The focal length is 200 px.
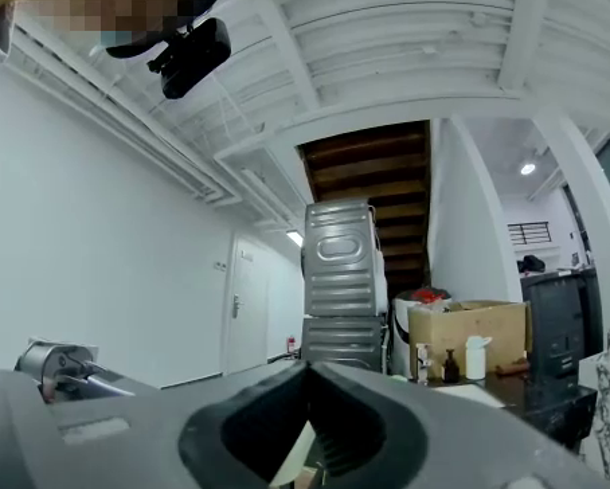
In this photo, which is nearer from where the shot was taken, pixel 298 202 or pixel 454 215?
pixel 454 215

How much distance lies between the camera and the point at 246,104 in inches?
67.63

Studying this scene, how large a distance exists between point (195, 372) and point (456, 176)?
3.534m

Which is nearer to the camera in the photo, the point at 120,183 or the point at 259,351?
the point at 120,183

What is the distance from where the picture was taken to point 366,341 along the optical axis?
117.6 cm

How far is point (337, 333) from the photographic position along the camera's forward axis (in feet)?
4.102

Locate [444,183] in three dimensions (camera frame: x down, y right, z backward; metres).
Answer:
(-0.684, 1.499, -1.933)

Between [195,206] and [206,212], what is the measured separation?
18.6cm

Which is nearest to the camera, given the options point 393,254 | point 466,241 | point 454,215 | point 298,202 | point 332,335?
point 332,335

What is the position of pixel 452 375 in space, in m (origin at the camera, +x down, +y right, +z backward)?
(0.571, 0.661, -0.682)

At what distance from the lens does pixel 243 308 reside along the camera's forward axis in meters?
3.056

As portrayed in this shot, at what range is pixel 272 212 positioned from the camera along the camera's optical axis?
304.0 centimetres

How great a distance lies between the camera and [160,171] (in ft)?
6.570

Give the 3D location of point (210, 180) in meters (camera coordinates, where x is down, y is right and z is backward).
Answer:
(-0.768, -1.115, -2.249)

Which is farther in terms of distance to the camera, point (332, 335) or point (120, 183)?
point (120, 183)

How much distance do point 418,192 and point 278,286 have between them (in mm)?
3064

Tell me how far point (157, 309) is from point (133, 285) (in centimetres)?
36.9

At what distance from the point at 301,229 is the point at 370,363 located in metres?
2.783

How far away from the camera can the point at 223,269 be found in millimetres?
2793

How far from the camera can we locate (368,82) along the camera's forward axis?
149.7 cm

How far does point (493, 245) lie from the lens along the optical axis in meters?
1.093

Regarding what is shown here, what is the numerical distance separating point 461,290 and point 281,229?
2857 millimetres

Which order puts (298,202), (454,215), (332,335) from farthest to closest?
(298,202) > (454,215) > (332,335)
